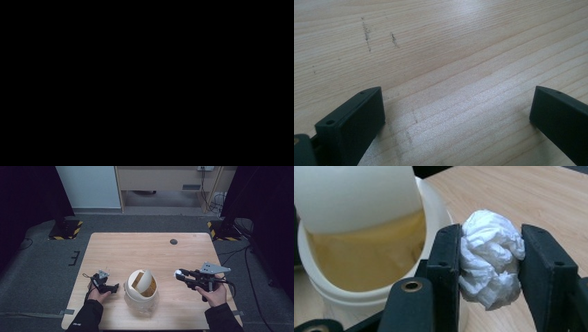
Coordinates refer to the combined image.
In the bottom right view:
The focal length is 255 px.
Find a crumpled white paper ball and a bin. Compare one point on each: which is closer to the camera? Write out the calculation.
Crumpled white paper ball: at (488, 257), depth ~ 9.2 cm
Bin: at (359, 269), depth ~ 27.0 cm
Compare the depths: 9.2 < 27.0
Answer: crumpled white paper ball
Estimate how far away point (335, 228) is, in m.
0.184
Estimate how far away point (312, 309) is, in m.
0.357
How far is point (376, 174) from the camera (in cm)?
17.6
